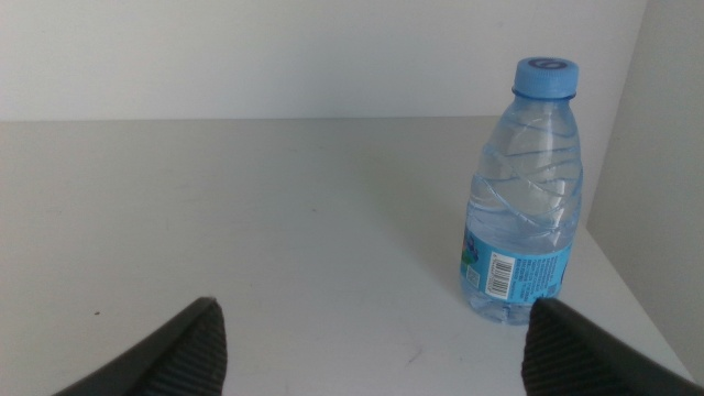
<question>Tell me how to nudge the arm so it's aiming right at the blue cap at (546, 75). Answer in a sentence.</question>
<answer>I'd say 89 mm to the right and 45 mm up.</answer>
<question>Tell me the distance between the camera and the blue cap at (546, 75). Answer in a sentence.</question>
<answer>Its depth is about 246 mm.</answer>
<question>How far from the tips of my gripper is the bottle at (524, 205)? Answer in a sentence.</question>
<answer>It measures 182 mm.</answer>
